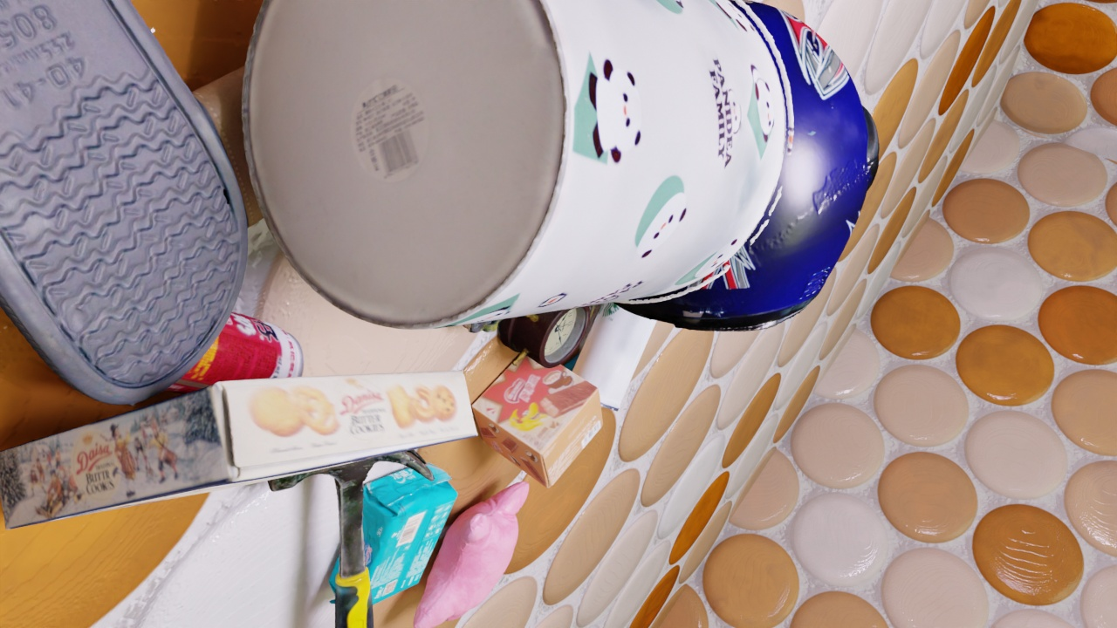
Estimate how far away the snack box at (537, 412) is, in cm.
82.5
